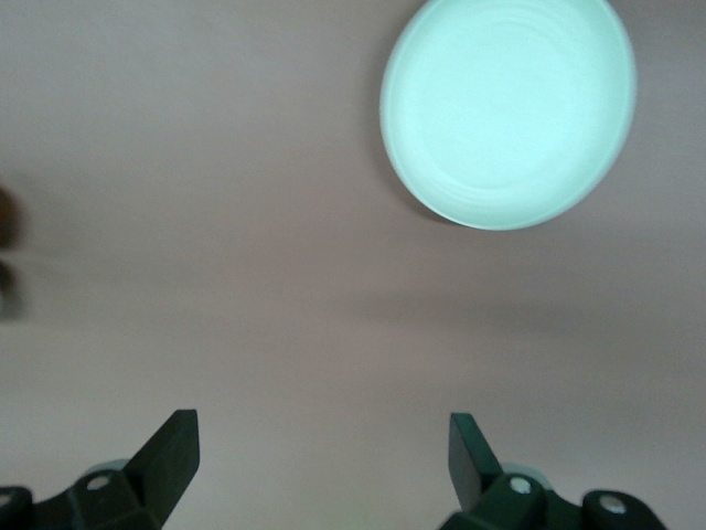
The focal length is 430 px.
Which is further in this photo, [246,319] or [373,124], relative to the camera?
[246,319]

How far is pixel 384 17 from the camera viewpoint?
38.8 centimetres

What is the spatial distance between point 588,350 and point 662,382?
0.105 meters

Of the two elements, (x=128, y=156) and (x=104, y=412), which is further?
(x=104, y=412)

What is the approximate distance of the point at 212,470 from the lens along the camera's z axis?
0.555 m

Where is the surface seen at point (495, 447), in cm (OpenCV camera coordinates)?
(17.7, 22.9, 53.6)

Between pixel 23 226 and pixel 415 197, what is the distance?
419 millimetres

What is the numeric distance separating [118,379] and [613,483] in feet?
2.105

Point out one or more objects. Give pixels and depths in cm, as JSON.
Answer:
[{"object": "green plate", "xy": [507, 110], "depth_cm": 40.8}]

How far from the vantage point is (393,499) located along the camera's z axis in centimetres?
56.6

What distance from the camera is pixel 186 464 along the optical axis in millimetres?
141

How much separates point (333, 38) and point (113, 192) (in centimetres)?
27.3

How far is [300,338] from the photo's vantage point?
0.491 metres

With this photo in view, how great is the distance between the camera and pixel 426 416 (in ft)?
1.714

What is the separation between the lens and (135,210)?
0.447m

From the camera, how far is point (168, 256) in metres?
0.463

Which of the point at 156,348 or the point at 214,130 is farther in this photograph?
the point at 156,348

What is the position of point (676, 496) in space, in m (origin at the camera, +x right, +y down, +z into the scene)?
(0.422, 0.301, 0.557)
